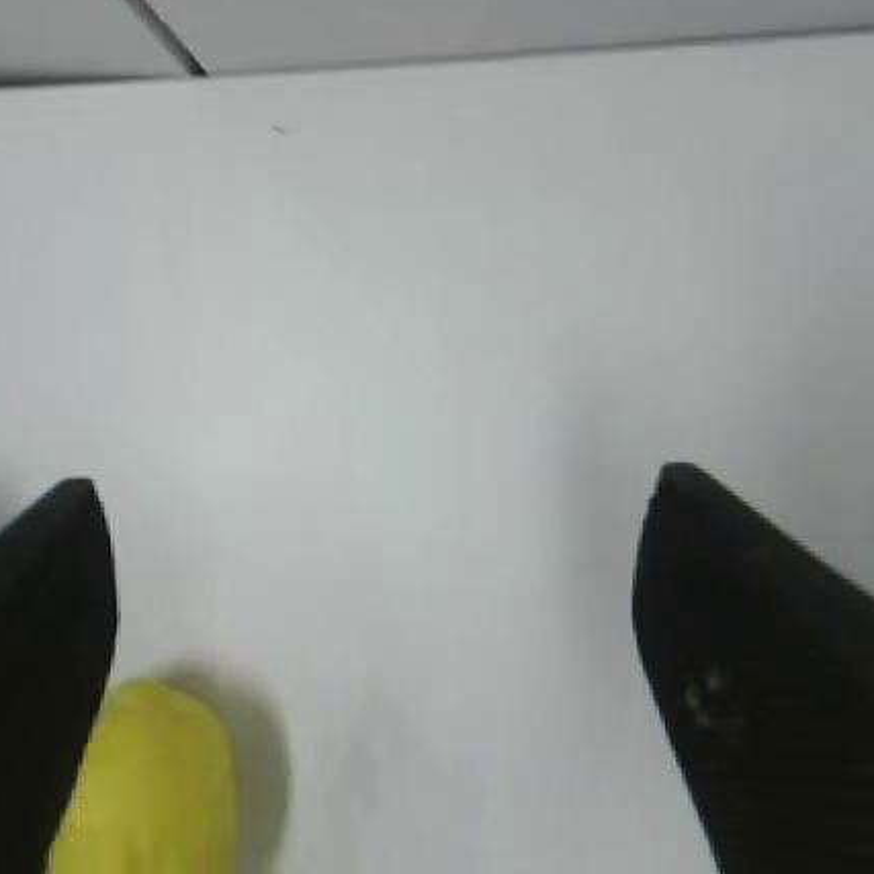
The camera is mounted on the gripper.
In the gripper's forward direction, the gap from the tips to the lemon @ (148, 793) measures 112 mm.
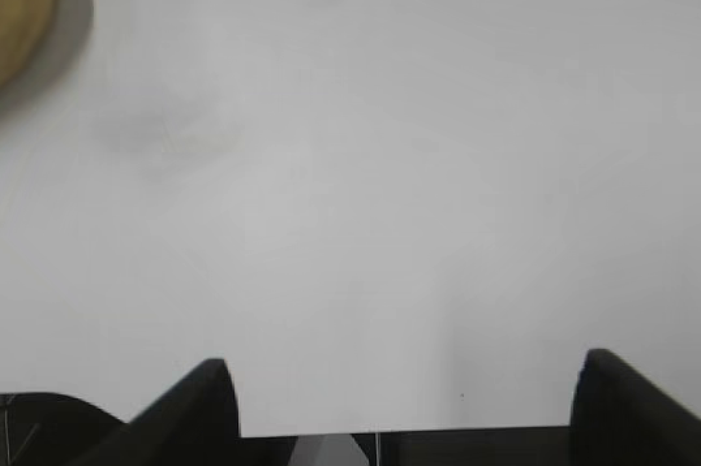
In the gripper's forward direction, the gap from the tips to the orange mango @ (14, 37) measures 162 mm.
